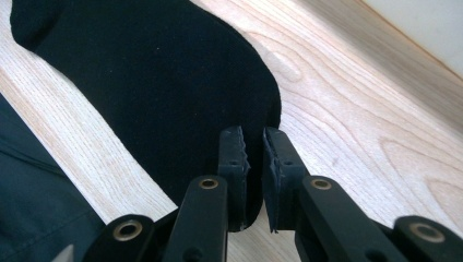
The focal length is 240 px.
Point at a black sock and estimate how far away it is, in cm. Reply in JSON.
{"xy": [173, 76], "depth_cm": 12.7}
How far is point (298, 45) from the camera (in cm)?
13.8
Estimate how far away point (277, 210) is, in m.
0.072
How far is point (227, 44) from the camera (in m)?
0.124
